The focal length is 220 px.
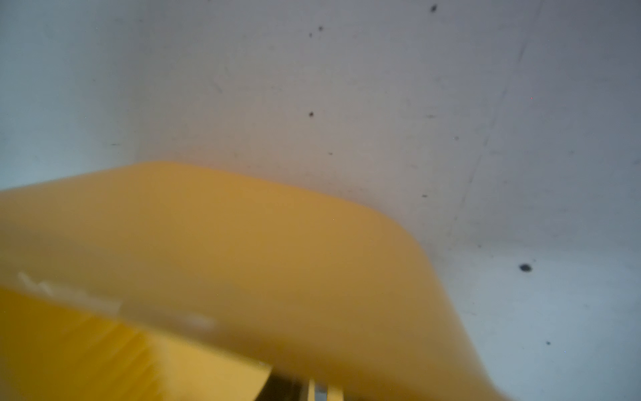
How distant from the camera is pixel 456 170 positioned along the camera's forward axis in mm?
78

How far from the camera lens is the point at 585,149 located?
0.069 meters

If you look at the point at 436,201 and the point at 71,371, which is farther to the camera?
the point at 71,371

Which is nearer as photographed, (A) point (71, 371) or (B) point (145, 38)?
(B) point (145, 38)

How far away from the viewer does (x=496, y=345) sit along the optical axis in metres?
0.104

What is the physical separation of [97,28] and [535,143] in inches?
6.02

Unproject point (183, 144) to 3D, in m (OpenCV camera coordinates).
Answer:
(-0.056, -0.021, 0.091)

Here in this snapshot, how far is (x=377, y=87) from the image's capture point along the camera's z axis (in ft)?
0.237

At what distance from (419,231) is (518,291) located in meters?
0.048

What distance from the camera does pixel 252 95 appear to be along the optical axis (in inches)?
3.14

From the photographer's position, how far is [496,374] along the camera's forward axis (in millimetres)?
111

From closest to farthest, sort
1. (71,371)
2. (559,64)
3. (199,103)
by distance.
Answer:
(559,64)
(199,103)
(71,371)

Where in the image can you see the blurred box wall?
(242, 260)

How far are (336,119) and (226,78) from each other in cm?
4.1

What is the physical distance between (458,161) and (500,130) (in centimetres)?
1.4

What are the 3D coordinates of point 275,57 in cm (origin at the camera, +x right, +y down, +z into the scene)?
(-1.5, -4.3, 7.4)

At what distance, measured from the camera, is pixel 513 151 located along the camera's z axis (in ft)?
0.238

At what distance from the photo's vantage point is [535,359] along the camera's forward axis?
104 mm
